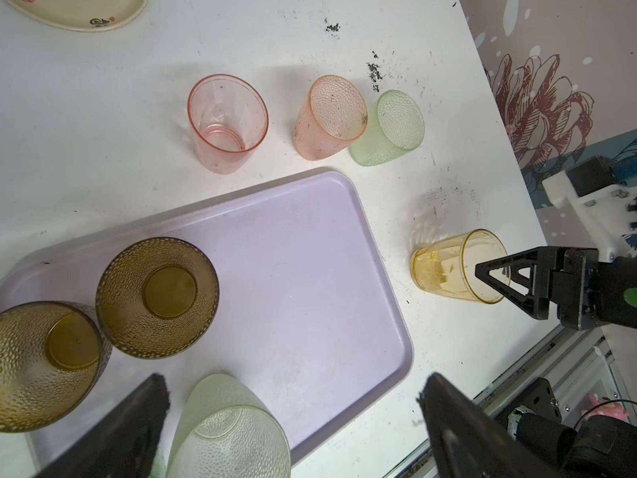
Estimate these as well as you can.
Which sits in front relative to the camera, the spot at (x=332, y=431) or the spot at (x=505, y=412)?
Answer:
spot at (x=332, y=431)
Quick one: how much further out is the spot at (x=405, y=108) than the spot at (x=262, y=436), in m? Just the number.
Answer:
0.167
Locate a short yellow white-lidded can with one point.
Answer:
no short yellow white-lidded can visible
